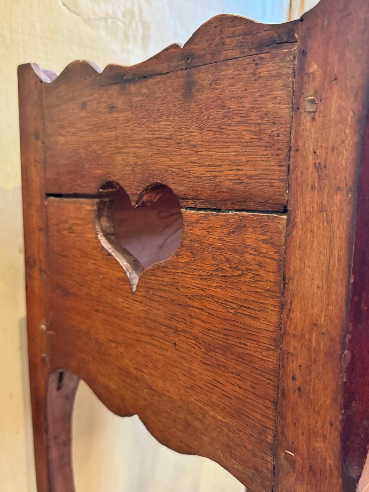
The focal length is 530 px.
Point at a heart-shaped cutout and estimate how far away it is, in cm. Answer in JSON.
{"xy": [138, 226], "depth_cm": 43.8}
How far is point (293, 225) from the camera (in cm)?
22.3
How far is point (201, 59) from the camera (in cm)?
24.4
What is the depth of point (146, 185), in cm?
27.4
